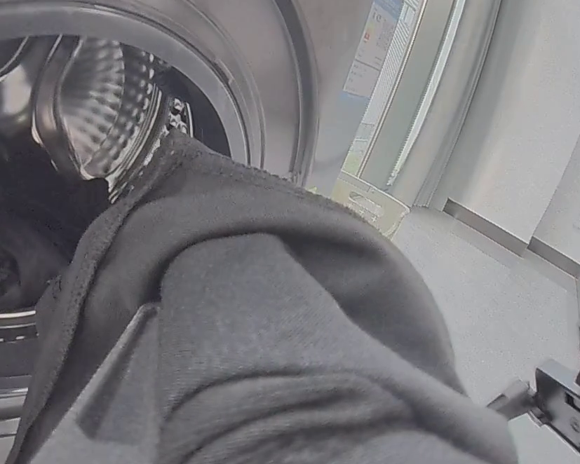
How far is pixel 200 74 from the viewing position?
0.20 m

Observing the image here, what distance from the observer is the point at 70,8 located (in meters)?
0.12

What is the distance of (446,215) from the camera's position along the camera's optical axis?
2.35 m

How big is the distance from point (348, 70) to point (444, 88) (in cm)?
189.4

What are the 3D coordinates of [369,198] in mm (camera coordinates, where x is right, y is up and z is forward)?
(221, 86, 1053)

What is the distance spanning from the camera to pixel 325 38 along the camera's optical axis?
0.838ft

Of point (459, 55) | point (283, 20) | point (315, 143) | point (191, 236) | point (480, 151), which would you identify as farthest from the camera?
point (480, 151)

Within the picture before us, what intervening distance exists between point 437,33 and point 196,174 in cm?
210.1

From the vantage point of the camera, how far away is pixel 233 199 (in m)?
0.09

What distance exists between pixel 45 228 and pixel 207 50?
308 mm

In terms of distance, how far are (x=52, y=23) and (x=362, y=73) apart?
275mm

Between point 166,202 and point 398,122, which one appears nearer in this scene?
point 166,202

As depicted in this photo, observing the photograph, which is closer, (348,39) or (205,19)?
(205,19)

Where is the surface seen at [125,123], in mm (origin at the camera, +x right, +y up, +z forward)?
(-247, 158, 499)

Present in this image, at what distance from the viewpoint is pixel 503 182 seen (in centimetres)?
222.4

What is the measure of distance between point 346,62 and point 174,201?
0.26 metres

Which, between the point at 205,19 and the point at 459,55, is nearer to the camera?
the point at 205,19

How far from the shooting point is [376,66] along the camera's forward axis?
0.34m

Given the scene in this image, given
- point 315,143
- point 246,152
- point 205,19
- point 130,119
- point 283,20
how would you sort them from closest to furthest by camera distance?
1. point 205,19
2. point 283,20
3. point 246,152
4. point 315,143
5. point 130,119

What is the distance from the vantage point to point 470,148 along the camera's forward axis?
7.299 ft

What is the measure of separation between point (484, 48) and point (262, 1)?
219.5 cm

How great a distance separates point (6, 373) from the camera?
24.8 centimetres

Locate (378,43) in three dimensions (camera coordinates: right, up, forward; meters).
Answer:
(0.091, 0.169, 0.318)
